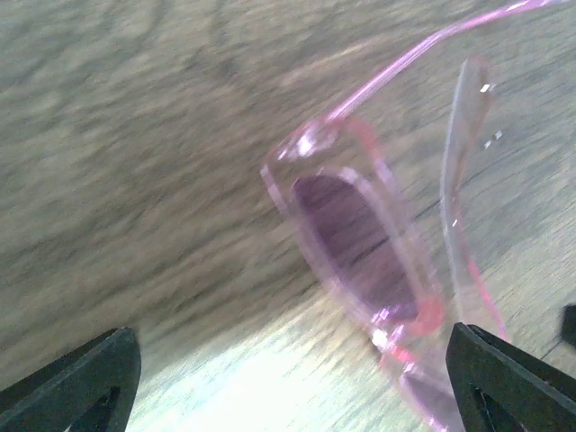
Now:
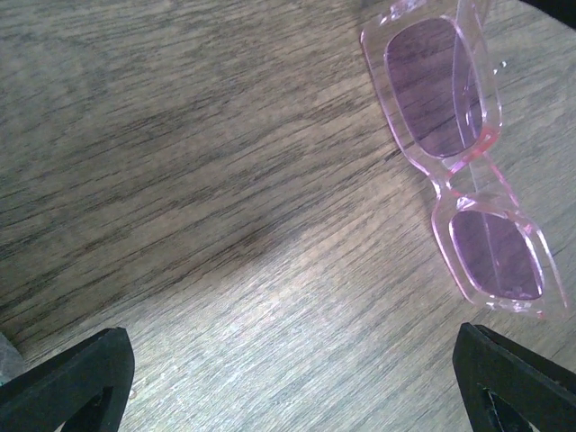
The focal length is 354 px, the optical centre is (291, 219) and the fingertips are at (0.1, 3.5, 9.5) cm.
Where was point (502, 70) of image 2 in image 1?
[495, 143]
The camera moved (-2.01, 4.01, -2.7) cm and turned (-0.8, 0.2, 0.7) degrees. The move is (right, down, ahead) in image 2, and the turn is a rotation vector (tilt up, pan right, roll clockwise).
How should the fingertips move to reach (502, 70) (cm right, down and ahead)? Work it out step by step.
Same point in image 1: (495, 143)
Lens distortion: small
With the camera's turn undone = (495, 143) rotated by (0.8, -0.2, -0.7) degrees = (493, 135)
Disparity in y = 135 − 70 = 65 px
Pixels from centre = 135 − 219 = -84 px
Depth = (focal length × move down − pixels from centre × move ahead) / disparity = (354 × 4.01 − (-84) × (-2.7)) / 65 = (1419.54 − 226.8) / 65 = 1192.74 / 65 = 18.3 cm
Right of the camera ≈ 11.1 cm
Down from the camera ≈ -7.8 cm
From the fingertips = (right, down, depth) − fingertips = (11.1, -7.8, 18.3) − (0.1, 3.5, 9.5) = (11.0, -11.3, 8.8) cm
Is that point where the fingertips would close? no
